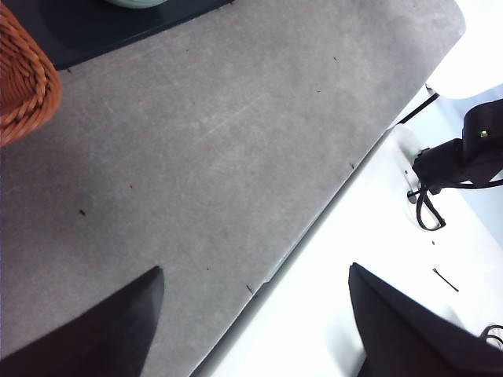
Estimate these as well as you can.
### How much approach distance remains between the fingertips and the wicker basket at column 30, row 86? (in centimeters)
13.3 cm

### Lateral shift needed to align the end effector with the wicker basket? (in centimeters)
14.7 cm to the left

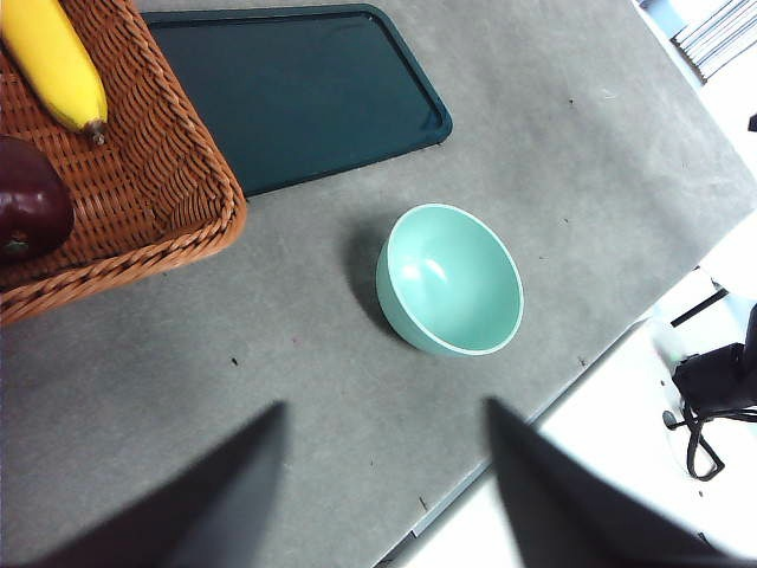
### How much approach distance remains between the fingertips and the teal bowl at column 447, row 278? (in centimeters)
32.0 cm

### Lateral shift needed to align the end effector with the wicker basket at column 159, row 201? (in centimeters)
14.6 cm to the left

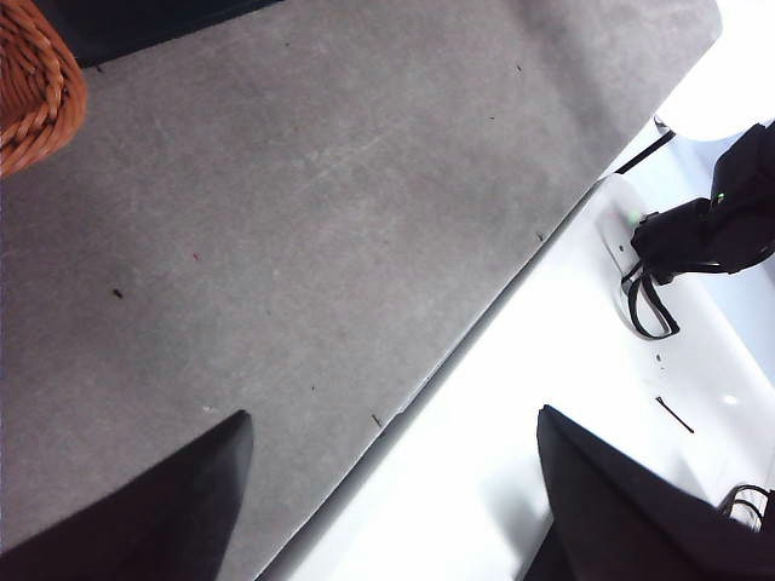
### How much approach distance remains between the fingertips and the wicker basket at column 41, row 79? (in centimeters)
13.1 cm

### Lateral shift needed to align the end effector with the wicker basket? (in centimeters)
14.3 cm to the left

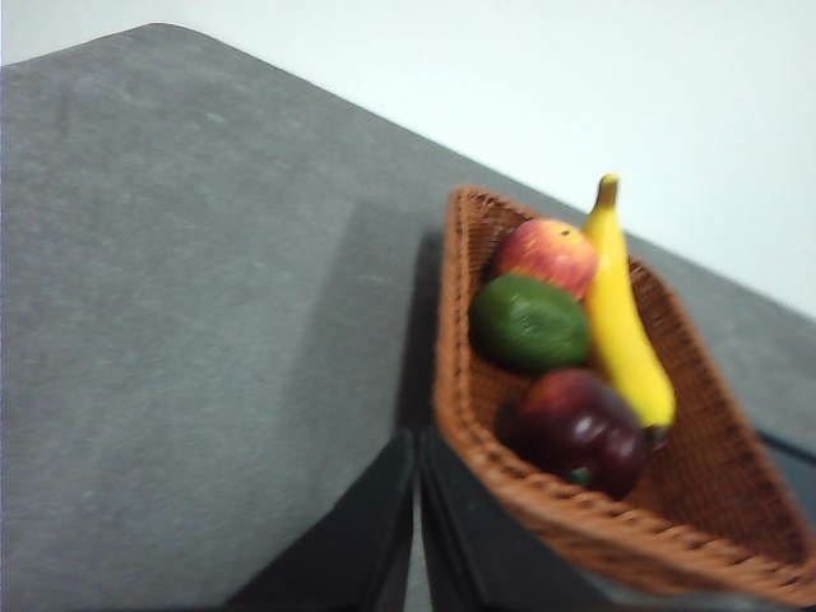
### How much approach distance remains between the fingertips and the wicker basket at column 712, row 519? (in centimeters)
14.1 cm

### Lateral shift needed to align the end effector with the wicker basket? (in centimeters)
15.3 cm to the right

